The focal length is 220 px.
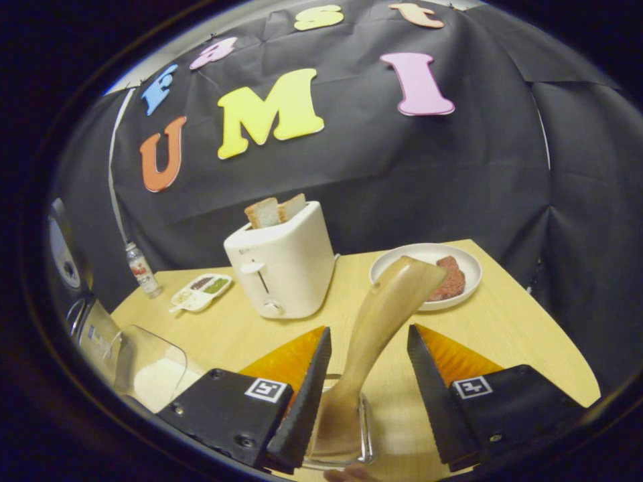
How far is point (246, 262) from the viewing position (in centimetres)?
30.4

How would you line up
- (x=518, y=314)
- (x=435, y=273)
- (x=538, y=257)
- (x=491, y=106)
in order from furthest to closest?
(x=538, y=257), (x=491, y=106), (x=518, y=314), (x=435, y=273)

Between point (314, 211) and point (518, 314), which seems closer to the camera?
point (518, 314)

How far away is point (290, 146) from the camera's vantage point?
0.557 metres

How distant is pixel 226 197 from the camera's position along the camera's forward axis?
647 millimetres

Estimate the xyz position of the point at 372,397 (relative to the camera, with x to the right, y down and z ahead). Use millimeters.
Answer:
(45, 196, 173)

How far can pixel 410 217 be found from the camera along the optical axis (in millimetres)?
565

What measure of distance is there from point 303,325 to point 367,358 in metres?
0.246

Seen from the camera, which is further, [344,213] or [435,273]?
[344,213]

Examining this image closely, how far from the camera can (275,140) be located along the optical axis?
22.07 inches

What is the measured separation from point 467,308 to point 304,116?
2.126 feet

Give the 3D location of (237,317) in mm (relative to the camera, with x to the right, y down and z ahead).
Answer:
(-171, 165, 374)

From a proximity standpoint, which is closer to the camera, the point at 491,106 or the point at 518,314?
the point at 518,314

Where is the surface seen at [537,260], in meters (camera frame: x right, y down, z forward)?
(0.819, 0.082, 0.508)

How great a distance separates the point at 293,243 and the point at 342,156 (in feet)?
1.187

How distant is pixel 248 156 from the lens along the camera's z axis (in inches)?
23.25

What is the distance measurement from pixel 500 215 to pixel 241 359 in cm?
77.4

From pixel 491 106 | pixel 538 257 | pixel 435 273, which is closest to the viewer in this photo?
pixel 435 273

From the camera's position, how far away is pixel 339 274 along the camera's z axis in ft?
1.499

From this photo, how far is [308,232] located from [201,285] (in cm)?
39.1

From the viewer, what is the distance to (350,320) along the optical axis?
1.015 ft

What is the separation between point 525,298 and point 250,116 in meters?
0.855

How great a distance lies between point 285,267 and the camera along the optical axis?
0.304 metres
